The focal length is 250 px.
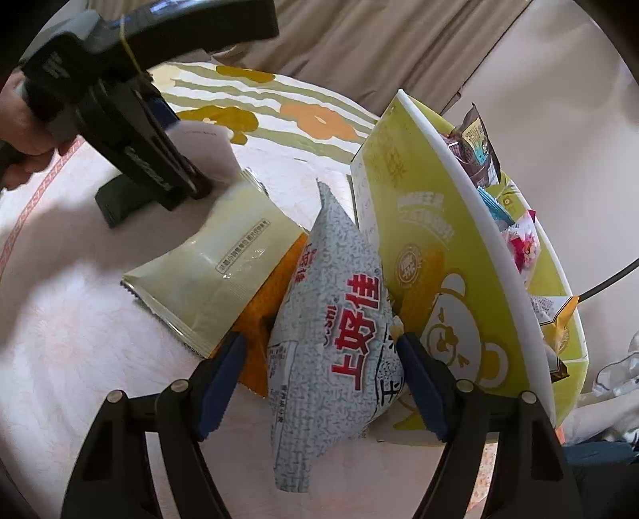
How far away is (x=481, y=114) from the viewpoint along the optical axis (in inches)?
31.65

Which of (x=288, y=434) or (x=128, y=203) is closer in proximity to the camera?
(x=288, y=434)

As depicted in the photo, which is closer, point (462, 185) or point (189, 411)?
point (189, 411)

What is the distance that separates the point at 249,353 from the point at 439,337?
0.321 feet

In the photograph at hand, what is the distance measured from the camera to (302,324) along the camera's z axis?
8.2 cm

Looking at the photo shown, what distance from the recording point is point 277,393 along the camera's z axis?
7.4 centimetres

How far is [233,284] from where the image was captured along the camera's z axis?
111 millimetres

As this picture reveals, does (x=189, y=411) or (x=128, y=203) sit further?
(x=128, y=203)

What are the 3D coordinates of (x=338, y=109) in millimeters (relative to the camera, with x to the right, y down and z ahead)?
(74, -686, 867)

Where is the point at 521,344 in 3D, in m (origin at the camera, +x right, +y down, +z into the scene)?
(0.081, 0.029, 0.071)

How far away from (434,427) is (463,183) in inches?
4.71

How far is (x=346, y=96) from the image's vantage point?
3.623ft

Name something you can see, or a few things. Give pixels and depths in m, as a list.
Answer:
- grey speckled bag (332, 339): 0.079 m
- green box (447, 248): 0.120 m

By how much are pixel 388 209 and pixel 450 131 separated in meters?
0.172

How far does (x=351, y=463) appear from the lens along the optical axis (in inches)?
5.24

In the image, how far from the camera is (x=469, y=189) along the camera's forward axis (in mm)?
109

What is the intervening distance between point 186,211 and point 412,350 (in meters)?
0.180

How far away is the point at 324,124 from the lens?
75.2 cm
